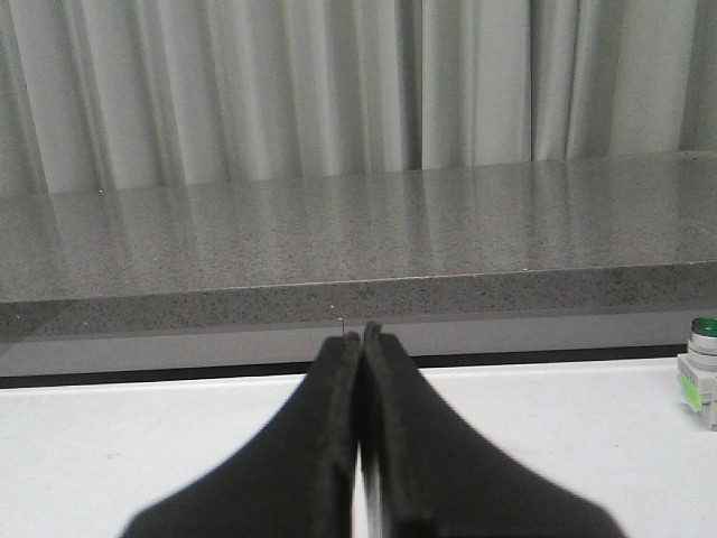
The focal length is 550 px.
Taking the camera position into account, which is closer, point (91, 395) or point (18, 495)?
point (18, 495)

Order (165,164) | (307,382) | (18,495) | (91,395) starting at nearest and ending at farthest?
1. (307,382)
2. (18,495)
3. (91,395)
4. (165,164)

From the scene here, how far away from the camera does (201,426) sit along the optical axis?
1.584 feet

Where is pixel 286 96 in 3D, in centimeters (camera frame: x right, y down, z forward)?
(-15.7, -31.5, 117.9)

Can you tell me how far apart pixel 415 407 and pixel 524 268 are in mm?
451

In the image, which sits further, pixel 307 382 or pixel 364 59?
pixel 364 59

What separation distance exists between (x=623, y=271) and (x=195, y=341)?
1.354 feet

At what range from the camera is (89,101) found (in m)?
1.14

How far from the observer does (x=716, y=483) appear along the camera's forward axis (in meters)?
0.36

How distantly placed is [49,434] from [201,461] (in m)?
0.16

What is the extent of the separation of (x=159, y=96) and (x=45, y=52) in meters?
0.22

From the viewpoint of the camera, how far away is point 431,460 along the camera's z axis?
0.07 m

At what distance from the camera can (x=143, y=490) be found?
16.17 inches

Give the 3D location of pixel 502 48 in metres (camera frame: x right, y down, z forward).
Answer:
(0.282, -0.385, 1.090)

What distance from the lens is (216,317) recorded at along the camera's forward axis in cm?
54.0

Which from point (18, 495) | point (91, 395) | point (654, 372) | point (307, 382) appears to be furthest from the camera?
point (91, 395)

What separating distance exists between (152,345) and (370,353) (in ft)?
1.63

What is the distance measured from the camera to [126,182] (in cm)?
116.8

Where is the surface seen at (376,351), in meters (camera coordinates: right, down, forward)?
(0.004, 0.022, 0.113)

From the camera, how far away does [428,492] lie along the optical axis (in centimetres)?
6.4

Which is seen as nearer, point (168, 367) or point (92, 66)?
point (168, 367)

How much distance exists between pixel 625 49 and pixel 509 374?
87.2 centimetres

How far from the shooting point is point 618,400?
0.46 metres
